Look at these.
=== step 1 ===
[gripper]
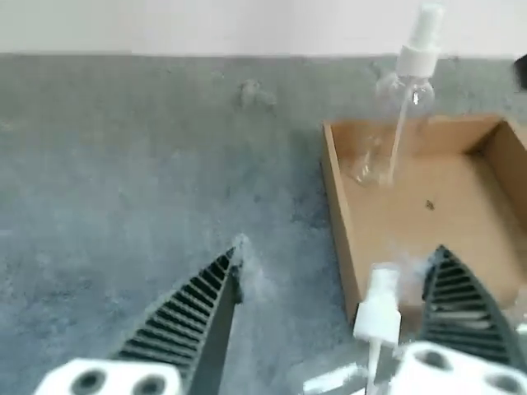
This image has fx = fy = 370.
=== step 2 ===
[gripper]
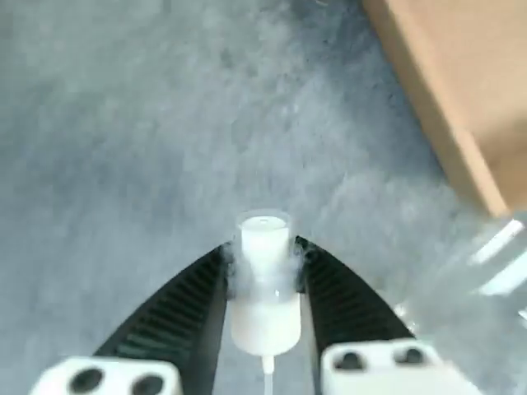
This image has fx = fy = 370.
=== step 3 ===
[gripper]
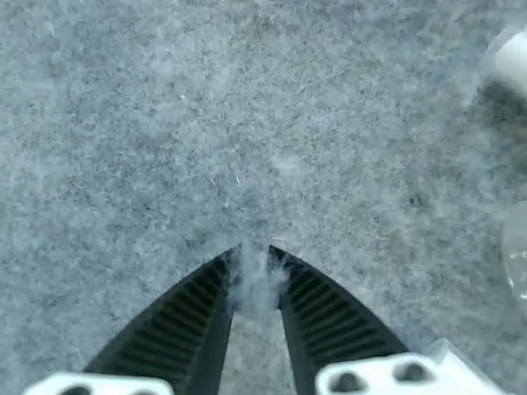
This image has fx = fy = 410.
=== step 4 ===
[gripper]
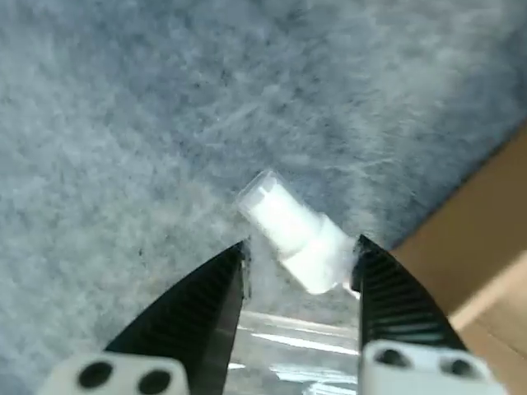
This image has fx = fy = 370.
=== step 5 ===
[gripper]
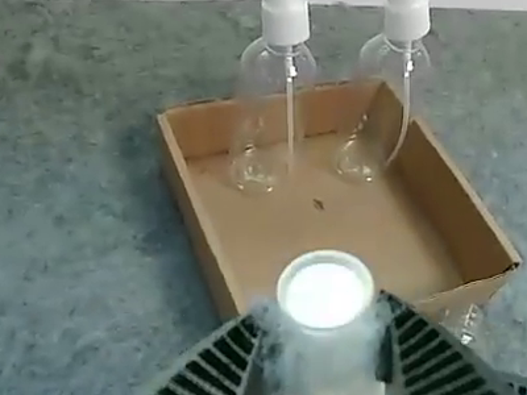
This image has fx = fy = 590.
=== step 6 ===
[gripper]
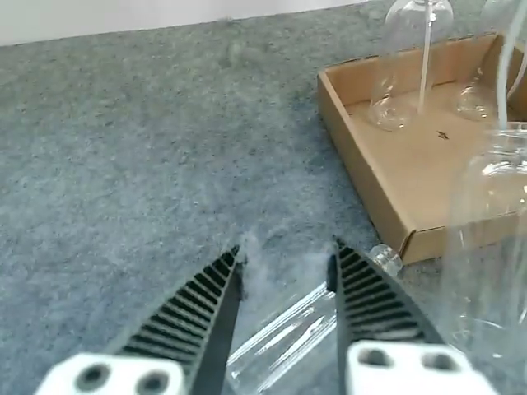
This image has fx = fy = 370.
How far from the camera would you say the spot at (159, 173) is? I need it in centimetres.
29 cm.
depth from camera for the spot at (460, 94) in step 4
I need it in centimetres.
12 cm.
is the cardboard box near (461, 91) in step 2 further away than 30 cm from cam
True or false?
False.
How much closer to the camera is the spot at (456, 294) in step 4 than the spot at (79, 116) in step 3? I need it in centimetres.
6 cm.
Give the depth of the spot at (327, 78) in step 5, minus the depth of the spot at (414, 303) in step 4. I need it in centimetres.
30 cm.
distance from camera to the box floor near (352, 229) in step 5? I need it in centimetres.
33 cm.
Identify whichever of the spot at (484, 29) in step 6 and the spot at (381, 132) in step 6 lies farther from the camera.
The spot at (484, 29) in step 6.
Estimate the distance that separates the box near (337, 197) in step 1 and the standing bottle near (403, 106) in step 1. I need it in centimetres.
8 cm.
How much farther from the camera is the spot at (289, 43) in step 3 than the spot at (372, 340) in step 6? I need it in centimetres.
7 cm.
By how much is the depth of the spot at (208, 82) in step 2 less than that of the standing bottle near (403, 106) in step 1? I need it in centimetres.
10 cm.
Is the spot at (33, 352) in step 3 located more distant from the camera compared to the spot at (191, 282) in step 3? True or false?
True.
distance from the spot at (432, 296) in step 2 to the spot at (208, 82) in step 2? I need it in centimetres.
15 cm.
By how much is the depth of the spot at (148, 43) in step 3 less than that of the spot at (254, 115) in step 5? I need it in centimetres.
19 cm.
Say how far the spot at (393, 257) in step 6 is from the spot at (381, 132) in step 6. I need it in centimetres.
12 cm.
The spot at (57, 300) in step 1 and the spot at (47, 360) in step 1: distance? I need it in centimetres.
4 cm.
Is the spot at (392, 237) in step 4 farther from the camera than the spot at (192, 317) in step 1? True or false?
True.
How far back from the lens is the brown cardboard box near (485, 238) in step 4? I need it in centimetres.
11 cm.
